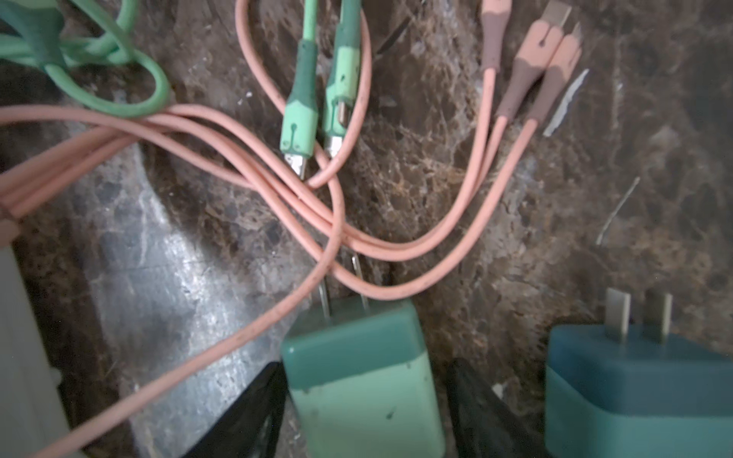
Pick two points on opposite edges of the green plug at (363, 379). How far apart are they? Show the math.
Real size ≈ 4.0 cm
Opposite edges: (289, 394), (430, 366)
Size in the image = √((430 - 289)² + (394 - 366)²) = 144 px
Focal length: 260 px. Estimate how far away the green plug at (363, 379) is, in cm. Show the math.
Depth = focal length × real size / size in the image = 260 × 4.0 / 144 = 7.2 cm
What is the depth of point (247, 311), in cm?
9.8
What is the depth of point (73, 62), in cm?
8.4
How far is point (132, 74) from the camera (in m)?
0.094
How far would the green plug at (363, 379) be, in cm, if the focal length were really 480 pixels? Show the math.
Depth = focal length × real size / size in the image = 480 × 4.0 / 144 = 13.3 cm
